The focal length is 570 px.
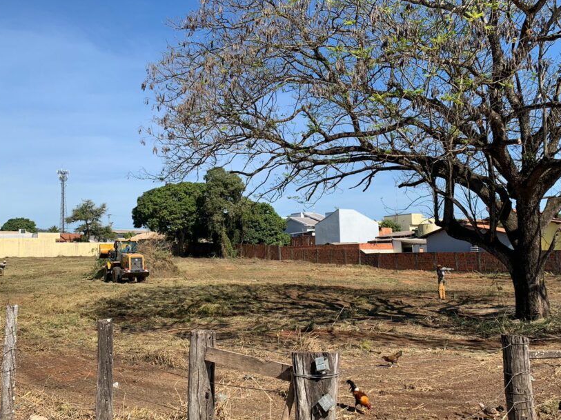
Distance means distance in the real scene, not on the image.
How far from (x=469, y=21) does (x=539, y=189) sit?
511 centimetres

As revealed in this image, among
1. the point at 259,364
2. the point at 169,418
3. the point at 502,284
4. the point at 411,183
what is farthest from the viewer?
the point at 502,284

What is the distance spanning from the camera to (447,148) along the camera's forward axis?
10572 millimetres

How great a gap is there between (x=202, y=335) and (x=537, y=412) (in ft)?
13.9

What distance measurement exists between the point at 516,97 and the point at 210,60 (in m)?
6.42

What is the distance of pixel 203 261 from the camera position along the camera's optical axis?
46176 millimetres

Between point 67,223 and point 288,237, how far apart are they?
32910mm

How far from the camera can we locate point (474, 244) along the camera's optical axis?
14.3 meters

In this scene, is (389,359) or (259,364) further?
(389,359)

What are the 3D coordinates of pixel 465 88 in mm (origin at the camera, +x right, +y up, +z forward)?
(3280, 2153, 10125)

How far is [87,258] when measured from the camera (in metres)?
55.7

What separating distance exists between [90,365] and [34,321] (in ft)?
19.7

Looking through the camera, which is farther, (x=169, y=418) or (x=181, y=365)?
(x=181, y=365)

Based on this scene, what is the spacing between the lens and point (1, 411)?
18.6 feet

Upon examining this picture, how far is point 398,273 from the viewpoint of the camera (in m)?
35.0

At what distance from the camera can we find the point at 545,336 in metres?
11.3

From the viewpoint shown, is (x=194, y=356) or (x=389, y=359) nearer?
(x=194, y=356)

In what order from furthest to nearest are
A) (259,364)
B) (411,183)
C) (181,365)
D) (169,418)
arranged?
(411,183), (181,365), (169,418), (259,364)

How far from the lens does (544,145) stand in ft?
35.2

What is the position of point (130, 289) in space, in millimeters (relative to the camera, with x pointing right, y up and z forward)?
(-6275, -3328, 24041)

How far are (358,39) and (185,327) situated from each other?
7.77 meters

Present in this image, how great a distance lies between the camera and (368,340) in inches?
449

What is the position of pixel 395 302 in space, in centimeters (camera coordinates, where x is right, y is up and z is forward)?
(368, -295, 1818)
